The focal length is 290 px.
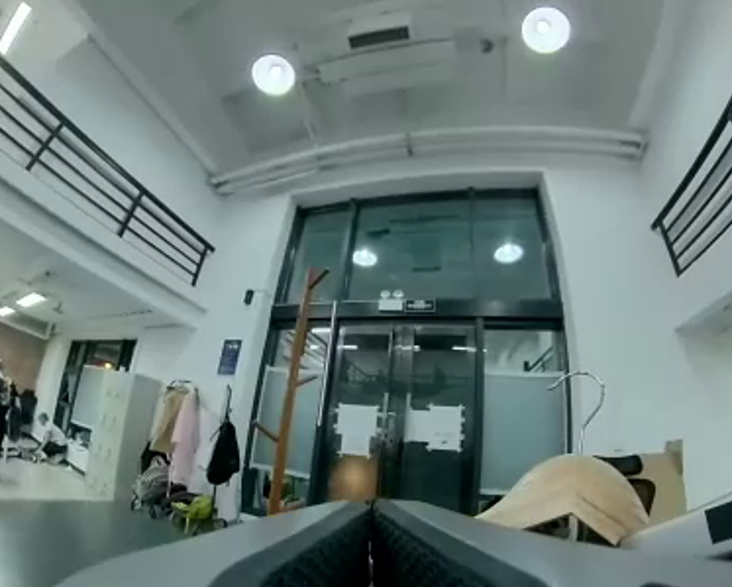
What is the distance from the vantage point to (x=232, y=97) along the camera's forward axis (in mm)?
4284

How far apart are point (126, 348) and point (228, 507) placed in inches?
152.93

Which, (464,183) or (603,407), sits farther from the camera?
(464,183)

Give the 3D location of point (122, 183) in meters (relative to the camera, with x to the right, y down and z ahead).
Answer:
(-3.086, -1.555, 3.216)

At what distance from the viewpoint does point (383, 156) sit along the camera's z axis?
429.5 centimetres

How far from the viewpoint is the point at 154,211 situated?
368.3cm

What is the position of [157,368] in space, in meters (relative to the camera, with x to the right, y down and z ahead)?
(-3.215, 1.021, 3.916)

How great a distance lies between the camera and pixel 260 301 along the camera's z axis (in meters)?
3.89

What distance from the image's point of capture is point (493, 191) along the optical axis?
13.839ft

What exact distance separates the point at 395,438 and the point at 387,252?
249.7 centimetres

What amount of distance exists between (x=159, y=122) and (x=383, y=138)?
3329 millimetres

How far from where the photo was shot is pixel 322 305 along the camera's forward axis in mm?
3888

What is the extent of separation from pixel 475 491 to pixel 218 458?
263.1cm

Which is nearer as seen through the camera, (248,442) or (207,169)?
(248,442)

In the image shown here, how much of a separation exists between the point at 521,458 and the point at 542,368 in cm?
102.0

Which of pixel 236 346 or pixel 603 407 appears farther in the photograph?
pixel 236 346

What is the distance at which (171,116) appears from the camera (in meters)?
3.88

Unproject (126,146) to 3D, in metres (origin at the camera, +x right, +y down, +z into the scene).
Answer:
(-3.142, -2.117, 3.281)

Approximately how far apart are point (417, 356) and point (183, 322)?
3.28 m

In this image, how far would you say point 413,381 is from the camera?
3.16 metres

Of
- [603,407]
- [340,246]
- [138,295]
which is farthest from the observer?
[340,246]

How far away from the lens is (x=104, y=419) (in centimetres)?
323.0

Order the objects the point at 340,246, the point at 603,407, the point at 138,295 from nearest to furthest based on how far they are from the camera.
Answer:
the point at 603,407 → the point at 138,295 → the point at 340,246
